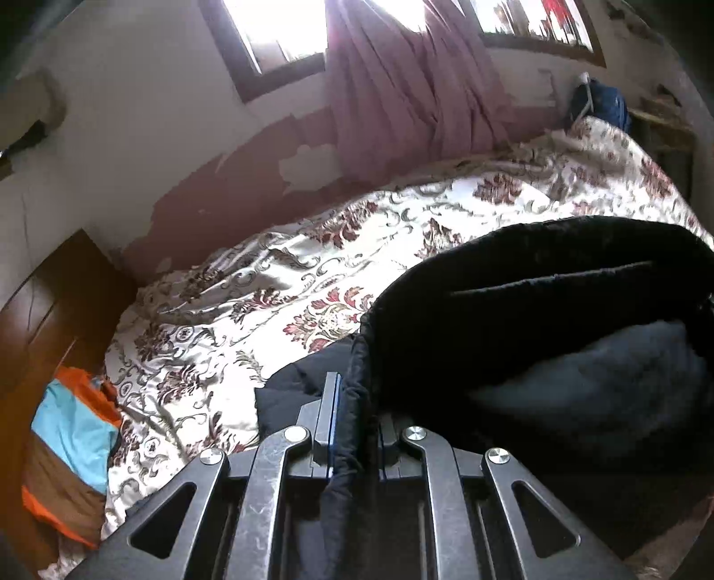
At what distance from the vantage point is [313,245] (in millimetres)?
653

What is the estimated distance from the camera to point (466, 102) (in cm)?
64.9

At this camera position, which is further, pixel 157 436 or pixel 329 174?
pixel 329 174

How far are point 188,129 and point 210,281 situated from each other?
0.553 meters

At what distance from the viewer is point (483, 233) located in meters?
0.502

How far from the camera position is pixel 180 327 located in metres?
0.696

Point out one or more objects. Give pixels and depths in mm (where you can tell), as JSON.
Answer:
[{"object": "small dark blue bag", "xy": [603, 102]}, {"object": "long mauve curtain", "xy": [402, 89], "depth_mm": 635}, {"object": "brown wooden headboard", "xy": [49, 303]}]

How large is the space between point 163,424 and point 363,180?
2.975 ft

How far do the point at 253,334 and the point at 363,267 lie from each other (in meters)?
0.226

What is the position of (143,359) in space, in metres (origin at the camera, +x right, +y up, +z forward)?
(-0.647, -0.151, 0.664)

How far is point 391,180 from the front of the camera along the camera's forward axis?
849 millimetres

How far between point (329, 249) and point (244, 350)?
0.336 m

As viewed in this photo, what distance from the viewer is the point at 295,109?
0.695m

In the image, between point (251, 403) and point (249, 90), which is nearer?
point (251, 403)

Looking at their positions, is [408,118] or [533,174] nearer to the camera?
[533,174]

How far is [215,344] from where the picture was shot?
0.572 m

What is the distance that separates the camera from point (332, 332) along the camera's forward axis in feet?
1.225

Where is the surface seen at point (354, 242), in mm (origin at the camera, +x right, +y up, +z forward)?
(3, 156, 619)
